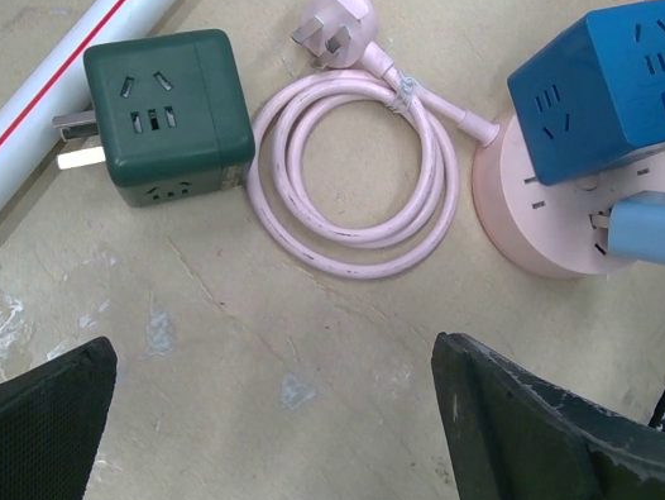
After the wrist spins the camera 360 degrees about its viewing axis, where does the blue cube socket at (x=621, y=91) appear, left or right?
right
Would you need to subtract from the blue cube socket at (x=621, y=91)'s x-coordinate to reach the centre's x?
yes
